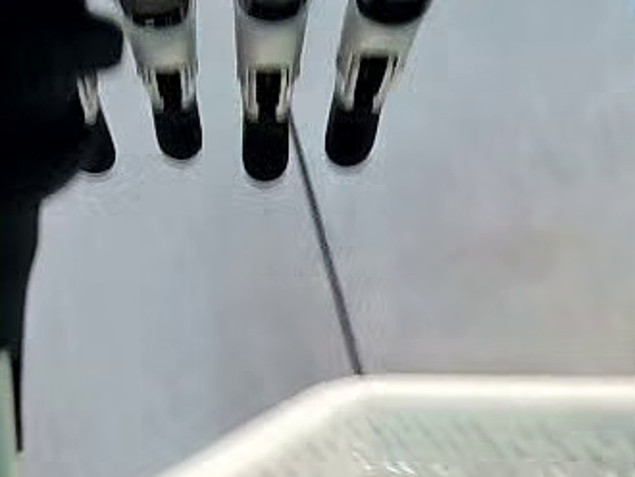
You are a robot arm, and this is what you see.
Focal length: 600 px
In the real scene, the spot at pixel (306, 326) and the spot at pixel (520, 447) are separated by 34.8 centimetres, point to point.
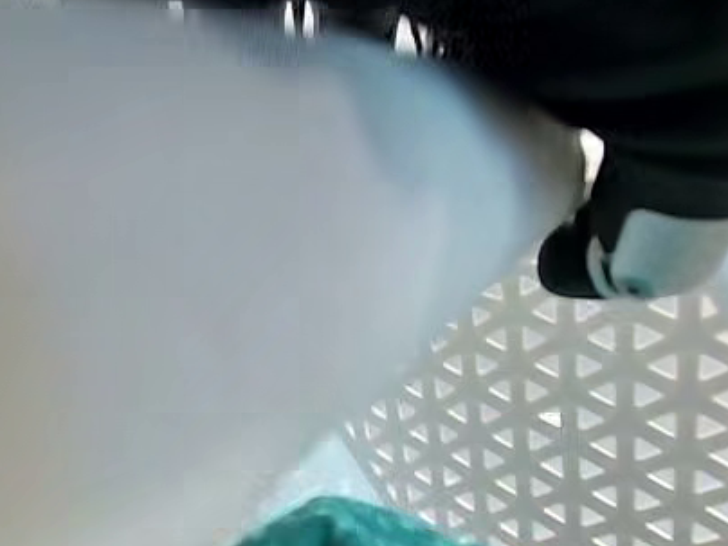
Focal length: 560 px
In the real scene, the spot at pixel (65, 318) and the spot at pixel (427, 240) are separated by 4.6 centimetres, point to point.
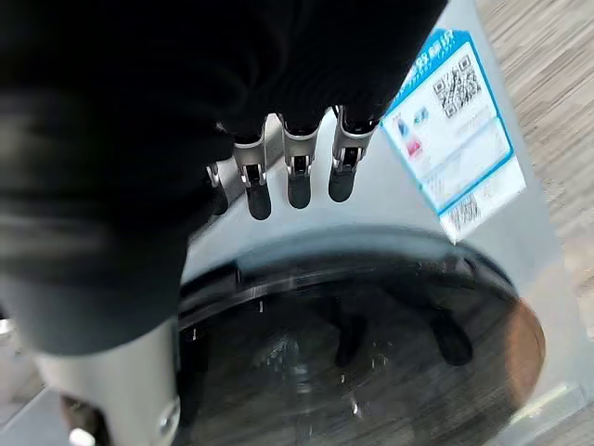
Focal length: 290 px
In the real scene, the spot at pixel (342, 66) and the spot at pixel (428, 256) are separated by 20.9 centimetres, point to point.
